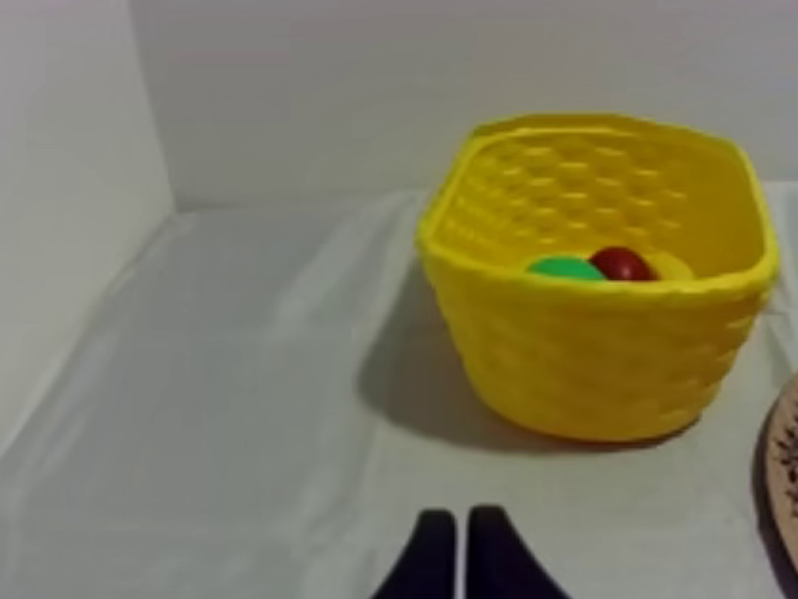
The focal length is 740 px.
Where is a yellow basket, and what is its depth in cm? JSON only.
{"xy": [596, 357], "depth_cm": 36.7}
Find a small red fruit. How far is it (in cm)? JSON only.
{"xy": [627, 260], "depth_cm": 48.0}
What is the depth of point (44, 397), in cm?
51.4
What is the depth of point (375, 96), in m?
0.659
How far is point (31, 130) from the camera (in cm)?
49.8
